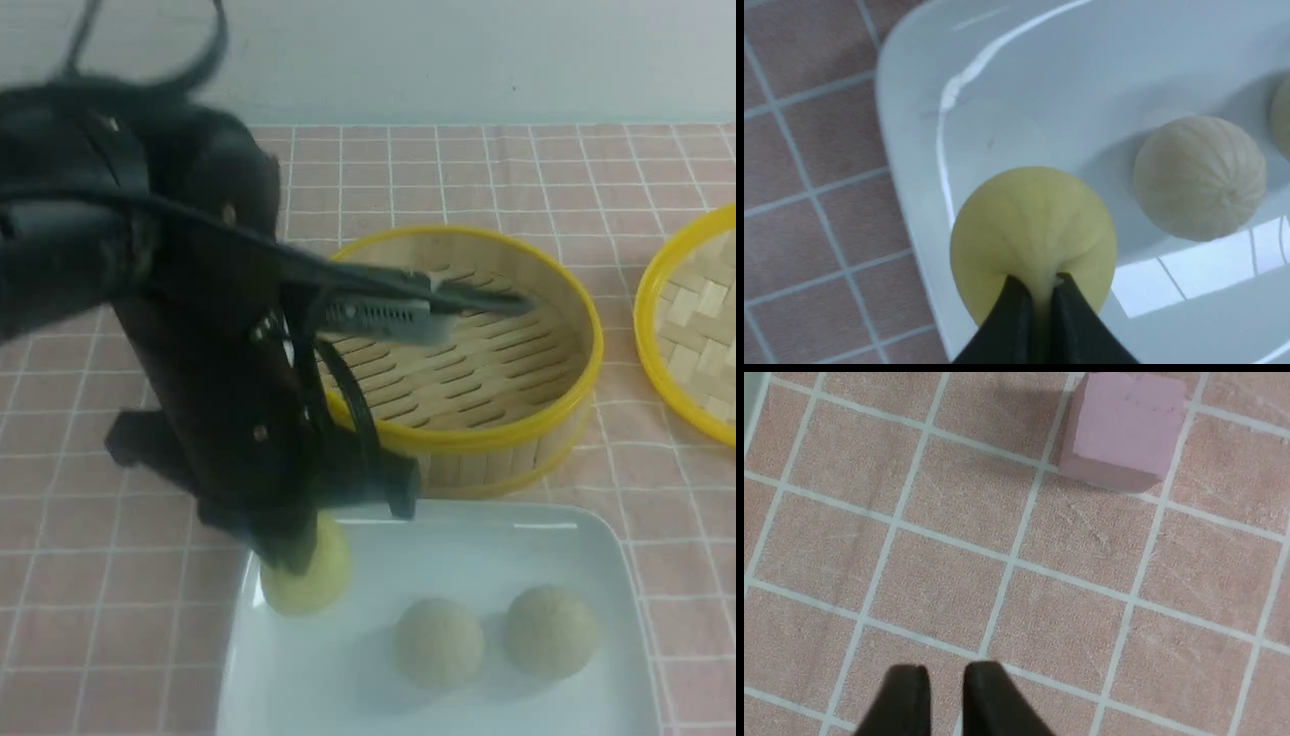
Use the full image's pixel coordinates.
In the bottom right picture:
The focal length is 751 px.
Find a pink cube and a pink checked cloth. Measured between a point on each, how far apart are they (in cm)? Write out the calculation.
Pink cube: pixel (1120, 427), depth ≈ 26.4 cm
Pink checked cloth: pixel (1237, 587), depth ≈ 29.0 cm
Gap in the image plane ≈ 7.7 cm
Depth gap = 29.0 - 26.4 = 2.6 cm
Distance = sqrt(gap in the image plane^2 + depth gap^2) = sqrt(7.7^2 + 2.6^2) = 8.1 cm
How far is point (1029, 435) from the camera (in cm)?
30.2
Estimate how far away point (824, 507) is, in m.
0.301
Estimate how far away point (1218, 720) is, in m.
0.283
